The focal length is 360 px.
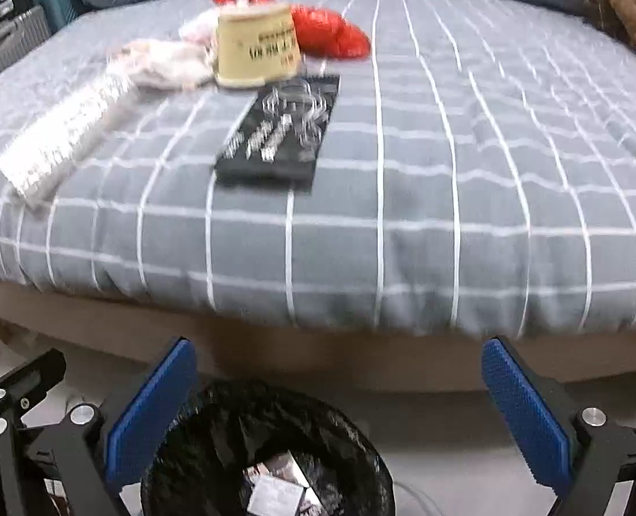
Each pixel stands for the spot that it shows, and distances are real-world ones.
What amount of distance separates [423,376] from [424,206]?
0.696 feet

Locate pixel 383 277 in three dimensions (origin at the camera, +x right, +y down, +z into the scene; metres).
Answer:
(0.036, 0.011, 0.192)

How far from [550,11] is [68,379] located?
1541mm

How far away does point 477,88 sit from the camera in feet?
0.907

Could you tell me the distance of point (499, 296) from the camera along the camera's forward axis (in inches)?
7.34

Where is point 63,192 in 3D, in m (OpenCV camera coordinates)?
(-0.201, -0.049, 0.224)

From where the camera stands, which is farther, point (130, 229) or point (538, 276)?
point (130, 229)

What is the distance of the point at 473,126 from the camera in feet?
0.761

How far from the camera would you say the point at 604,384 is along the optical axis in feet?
1.800

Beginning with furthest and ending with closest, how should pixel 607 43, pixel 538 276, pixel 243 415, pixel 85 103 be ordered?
1. pixel 607 43
2. pixel 243 415
3. pixel 85 103
4. pixel 538 276

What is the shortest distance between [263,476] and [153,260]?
1.350 feet

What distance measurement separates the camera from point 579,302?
0.179 metres

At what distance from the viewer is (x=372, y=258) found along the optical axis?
191 mm

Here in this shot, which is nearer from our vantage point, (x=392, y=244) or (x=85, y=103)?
(x=392, y=244)

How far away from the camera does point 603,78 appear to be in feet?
1.033

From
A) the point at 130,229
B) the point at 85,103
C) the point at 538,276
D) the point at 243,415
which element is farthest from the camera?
the point at 243,415

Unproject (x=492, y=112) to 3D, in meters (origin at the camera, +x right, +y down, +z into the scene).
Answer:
(0.142, -0.120, 0.249)

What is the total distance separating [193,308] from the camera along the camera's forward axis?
219 mm

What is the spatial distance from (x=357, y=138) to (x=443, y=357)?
19.8 centimetres

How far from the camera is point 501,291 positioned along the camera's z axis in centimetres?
18.6

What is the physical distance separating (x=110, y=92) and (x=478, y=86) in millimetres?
336

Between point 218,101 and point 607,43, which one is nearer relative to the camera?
point 218,101

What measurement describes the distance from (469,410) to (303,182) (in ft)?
1.913
